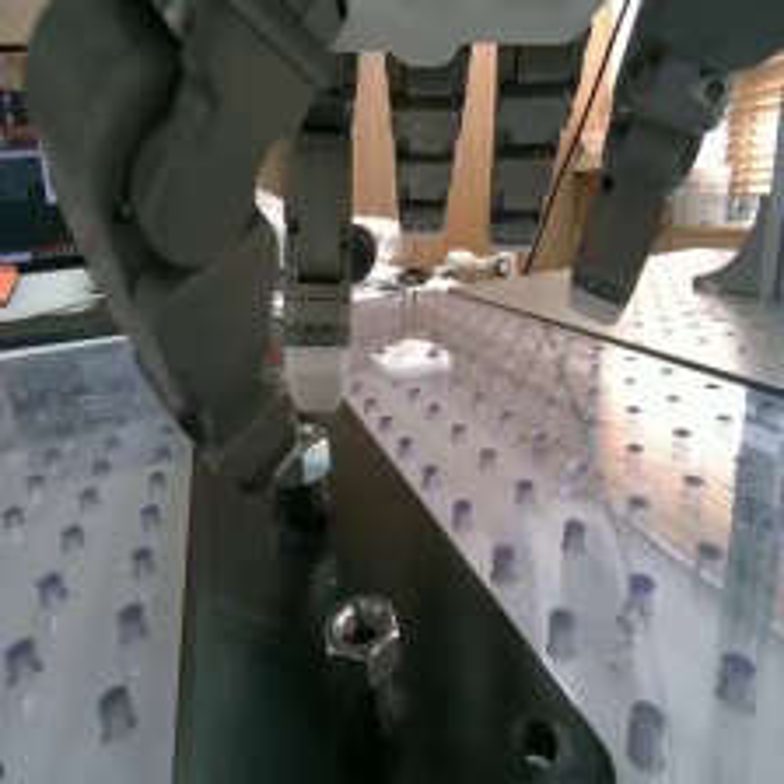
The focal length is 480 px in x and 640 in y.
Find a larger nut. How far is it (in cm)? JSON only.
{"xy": [362, 635], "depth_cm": 8.9}
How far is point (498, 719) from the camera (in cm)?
8.4
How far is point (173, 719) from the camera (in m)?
0.099
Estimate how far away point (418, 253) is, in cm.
283.5
